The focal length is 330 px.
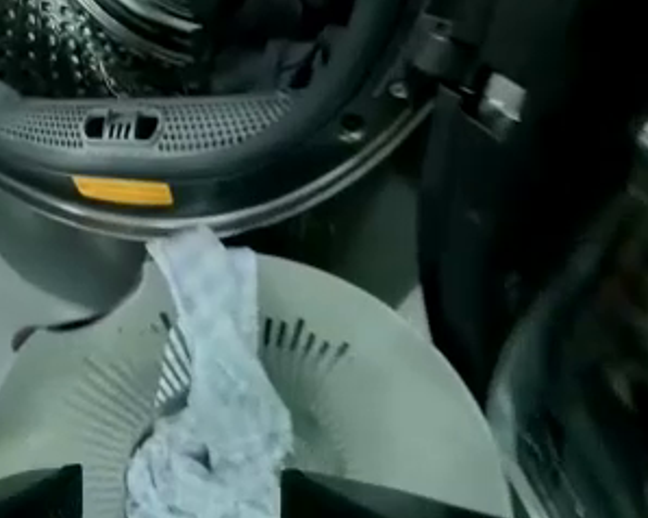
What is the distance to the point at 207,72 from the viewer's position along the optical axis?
0.387 metres

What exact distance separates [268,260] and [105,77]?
514mm

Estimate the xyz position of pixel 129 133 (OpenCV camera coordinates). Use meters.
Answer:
(-0.155, -0.115, 0.243)

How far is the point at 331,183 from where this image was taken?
249 mm

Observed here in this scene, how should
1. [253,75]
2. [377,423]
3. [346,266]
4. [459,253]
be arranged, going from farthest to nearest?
[253,75], [346,266], [377,423], [459,253]

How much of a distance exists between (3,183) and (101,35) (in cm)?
41.7

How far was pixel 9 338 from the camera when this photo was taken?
0.379 m

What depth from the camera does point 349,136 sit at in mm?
224

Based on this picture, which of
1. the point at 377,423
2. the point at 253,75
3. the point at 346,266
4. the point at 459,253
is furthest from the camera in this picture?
the point at 253,75

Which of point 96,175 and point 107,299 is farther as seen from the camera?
point 107,299

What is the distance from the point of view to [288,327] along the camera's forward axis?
0.929 ft

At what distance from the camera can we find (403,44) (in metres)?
0.175

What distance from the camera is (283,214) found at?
268 millimetres

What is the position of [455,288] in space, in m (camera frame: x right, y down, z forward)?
(0.073, 0.014, 0.192)

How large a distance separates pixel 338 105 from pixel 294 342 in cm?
19.3

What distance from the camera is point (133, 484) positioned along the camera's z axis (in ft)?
0.961

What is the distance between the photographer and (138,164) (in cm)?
24.8

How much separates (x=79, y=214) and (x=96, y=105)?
11.0 centimetres

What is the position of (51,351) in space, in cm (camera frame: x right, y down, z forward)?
(-18.9, 6.3, 17.1)

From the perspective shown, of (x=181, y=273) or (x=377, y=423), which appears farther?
(x=377, y=423)

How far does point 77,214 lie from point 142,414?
0.798 feet

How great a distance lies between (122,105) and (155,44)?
40.2cm

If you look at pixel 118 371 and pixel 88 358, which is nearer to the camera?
pixel 88 358
